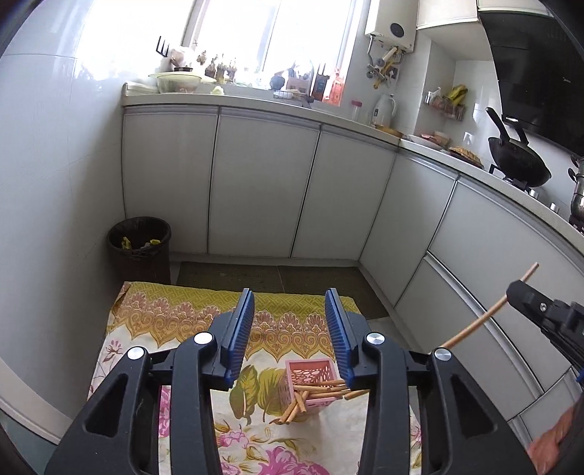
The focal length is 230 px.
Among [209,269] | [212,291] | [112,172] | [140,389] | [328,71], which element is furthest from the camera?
[328,71]

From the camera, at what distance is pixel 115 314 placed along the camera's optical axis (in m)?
0.383

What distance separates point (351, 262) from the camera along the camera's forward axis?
129.7cm

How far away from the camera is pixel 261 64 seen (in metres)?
1.163

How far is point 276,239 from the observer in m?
1.083

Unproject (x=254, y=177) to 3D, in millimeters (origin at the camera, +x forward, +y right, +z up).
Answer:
(902, -151, 241)

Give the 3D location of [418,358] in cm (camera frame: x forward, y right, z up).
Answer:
(7.1, 4.9, -4.7)

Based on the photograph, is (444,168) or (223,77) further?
(223,77)

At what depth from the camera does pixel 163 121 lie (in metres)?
0.690

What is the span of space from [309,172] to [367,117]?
0.784 metres

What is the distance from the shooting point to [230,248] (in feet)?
3.440

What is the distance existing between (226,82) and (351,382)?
1519mm

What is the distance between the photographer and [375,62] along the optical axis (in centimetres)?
113.6

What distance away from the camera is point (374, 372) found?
0.214 ft

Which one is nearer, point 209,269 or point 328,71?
point 209,269

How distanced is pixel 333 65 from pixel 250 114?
94.7cm

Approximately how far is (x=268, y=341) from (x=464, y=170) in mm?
797

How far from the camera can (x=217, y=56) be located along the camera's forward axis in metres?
1.029

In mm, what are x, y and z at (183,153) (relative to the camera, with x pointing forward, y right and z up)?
(777, -416, 326)

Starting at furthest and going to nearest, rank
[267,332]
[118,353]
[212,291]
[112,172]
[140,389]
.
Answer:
1. [112,172]
2. [212,291]
3. [267,332]
4. [118,353]
5. [140,389]

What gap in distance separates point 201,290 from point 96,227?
1.591 feet

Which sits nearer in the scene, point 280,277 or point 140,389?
point 140,389

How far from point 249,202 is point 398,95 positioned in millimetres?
1284
